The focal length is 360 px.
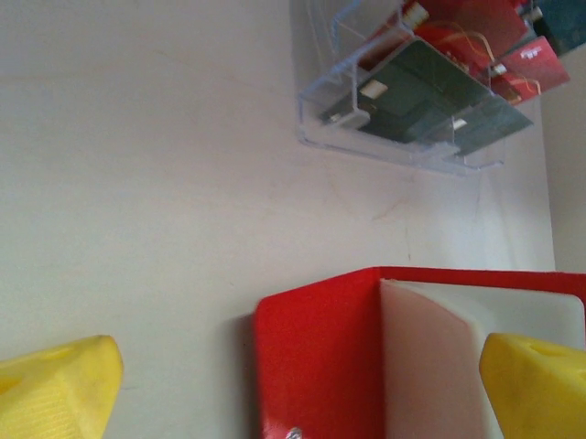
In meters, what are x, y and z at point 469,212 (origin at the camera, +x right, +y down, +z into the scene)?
(0.148, -0.005, 0.301)

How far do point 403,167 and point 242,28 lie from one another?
13.0 cm

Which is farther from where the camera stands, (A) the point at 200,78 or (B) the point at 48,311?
(A) the point at 200,78

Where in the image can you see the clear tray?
(394, 154)

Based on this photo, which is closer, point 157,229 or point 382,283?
point 157,229

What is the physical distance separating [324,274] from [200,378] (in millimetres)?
71

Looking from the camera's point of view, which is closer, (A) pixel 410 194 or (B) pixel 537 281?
(B) pixel 537 281

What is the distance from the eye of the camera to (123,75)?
0.109m

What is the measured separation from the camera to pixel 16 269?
0.287 feet

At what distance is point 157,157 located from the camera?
0.115 meters

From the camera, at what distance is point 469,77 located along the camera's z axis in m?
0.168

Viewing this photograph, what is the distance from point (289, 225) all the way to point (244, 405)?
71 millimetres

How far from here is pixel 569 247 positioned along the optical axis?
1.905ft

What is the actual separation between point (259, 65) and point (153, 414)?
0.132 m

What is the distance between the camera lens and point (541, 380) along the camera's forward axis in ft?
0.233

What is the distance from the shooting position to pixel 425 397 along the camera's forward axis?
0.432ft

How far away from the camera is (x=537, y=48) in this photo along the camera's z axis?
19.4cm

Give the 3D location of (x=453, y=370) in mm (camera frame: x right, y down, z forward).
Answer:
(54, 51, 120)
